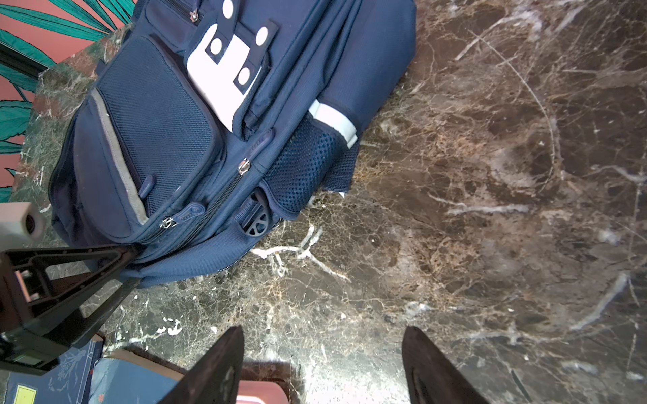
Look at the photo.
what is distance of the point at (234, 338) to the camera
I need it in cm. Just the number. 8.5
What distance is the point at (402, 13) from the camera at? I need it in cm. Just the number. 14.8
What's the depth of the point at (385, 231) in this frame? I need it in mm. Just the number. 182
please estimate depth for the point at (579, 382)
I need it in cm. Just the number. 12.9
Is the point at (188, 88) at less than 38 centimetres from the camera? yes
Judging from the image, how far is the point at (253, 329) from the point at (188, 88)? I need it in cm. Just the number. 22.6
